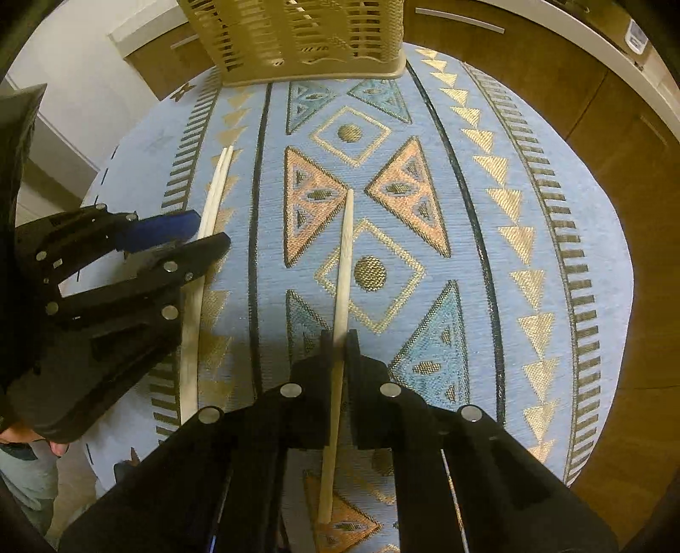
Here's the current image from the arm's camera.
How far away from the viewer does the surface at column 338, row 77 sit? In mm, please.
Maybe 185 mm.

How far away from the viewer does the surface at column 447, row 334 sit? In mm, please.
Maybe 127 mm.

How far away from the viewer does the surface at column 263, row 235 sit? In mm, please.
Maybe 154 mm.

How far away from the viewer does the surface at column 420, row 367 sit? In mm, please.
Maybe 125 mm.

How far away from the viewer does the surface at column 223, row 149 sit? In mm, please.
Maybe 180 mm.

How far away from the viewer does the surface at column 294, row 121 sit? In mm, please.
Maybe 176 mm.

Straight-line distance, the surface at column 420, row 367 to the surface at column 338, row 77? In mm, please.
Roughly 237 mm.

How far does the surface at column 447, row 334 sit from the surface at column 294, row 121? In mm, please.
I'd say 183 mm.

